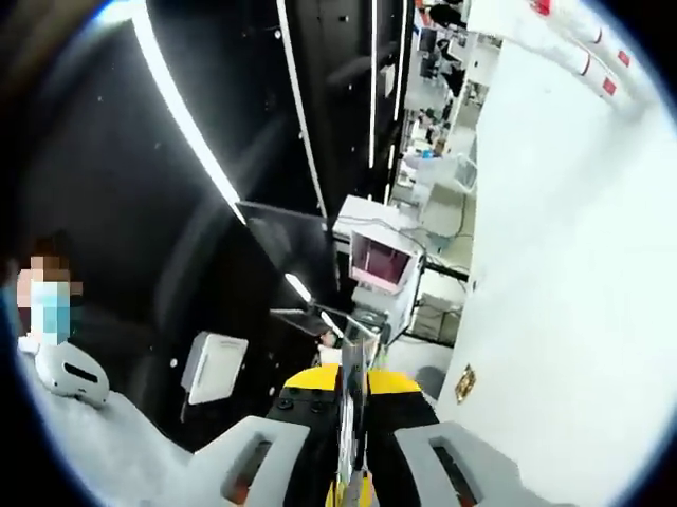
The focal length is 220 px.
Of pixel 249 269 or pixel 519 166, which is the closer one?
pixel 519 166

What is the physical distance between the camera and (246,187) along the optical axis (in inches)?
88.99

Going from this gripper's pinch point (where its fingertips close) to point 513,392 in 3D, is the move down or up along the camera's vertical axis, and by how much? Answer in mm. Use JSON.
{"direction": "down", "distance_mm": 101}

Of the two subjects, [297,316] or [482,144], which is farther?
[297,316]

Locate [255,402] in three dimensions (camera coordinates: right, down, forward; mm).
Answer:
(-1914, 2755, 3508)

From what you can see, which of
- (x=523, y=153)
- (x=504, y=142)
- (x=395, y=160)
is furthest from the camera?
(x=395, y=160)

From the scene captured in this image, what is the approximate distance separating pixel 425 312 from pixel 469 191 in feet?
4.78

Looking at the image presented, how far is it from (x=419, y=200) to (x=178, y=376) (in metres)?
4.24

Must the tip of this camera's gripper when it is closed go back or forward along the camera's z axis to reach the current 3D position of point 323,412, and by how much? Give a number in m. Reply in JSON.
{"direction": "back", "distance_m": 0.063}

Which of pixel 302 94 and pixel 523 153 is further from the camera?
pixel 302 94

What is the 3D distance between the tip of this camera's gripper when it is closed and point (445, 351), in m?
1.77

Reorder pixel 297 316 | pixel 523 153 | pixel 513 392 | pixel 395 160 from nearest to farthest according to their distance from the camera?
pixel 513 392 < pixel 523 153 < pixel 297 316 < pixel 395 160

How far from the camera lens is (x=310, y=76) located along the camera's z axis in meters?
2.17

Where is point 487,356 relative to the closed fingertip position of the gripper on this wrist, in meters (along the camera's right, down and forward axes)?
(0.209, 0.096, 0.167)

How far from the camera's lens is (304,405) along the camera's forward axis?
0.07m

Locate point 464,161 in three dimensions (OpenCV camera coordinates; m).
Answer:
(0.957, -0.878, 1.579)

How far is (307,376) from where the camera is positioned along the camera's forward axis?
8.8 cm

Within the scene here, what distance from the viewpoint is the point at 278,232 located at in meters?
0.76

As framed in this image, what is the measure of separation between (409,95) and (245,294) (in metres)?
5.35

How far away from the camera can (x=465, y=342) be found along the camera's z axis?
1.323 feet

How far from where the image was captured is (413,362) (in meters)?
1.59

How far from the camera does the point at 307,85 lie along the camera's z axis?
221.5 centimetres

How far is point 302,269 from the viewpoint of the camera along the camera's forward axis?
1.03 meters

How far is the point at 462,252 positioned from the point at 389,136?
12.841ft

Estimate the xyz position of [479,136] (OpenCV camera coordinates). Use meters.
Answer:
(0.530, -0.530, 0.706)

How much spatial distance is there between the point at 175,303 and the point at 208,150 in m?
1.57

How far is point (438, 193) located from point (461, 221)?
23.37 inches
